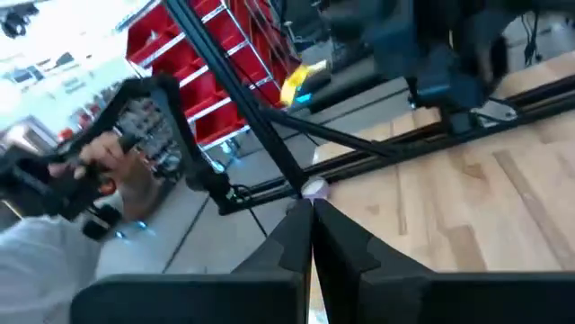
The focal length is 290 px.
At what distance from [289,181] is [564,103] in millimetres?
552

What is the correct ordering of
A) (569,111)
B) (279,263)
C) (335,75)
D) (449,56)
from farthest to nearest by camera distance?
(335,75) > (569,111) > (449,56) > (279,263)

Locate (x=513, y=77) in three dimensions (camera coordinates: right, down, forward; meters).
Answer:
(0.509, -0.189, 0.634)

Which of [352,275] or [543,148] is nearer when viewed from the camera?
[352,275]

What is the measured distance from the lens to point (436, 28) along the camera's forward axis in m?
0.20

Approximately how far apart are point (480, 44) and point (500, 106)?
17.55 inches

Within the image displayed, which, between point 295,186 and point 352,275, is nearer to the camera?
point 352,275

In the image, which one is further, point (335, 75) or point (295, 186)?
point (335, 75)

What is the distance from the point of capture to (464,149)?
1.854ft

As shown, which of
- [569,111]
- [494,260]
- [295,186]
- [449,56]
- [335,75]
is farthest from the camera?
[335,75]

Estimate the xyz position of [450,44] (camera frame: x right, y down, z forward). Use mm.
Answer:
(120, -85, 206)

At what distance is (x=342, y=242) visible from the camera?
0.07 m

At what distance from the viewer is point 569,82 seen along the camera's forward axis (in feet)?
1.68

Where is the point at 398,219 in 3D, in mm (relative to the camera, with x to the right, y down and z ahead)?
(212, 99, 526)

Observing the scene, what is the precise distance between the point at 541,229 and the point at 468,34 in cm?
33.3

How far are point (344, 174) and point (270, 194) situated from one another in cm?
21.2

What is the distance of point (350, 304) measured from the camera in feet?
0.21

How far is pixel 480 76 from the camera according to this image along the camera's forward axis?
223 millimetres

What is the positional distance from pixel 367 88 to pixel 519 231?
0.66 metres

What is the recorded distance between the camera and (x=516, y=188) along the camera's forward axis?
447 millimetres

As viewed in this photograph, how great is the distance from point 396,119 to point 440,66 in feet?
1.91

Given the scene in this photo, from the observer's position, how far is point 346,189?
67.3 centimetres

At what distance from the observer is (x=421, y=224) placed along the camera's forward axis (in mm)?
487
